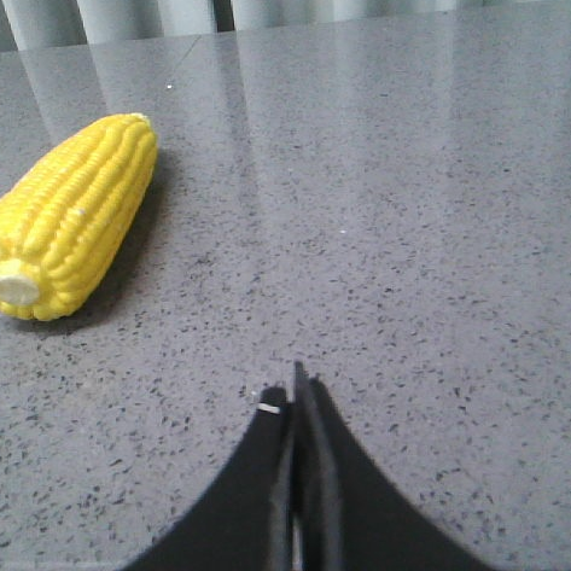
1. how much do we translate the arm in the plane normal to the approach direction to target the corn
(Unit: m) A rough figure will do. Tell me briefly.
0.09m left and 0.00m up, roughly.
2. Tell me how far into the scene the corn sits, measured from the camera. (Unit: m) A rough figure will do. Answer in a sentence.
The camera is 0.22m from the corn.
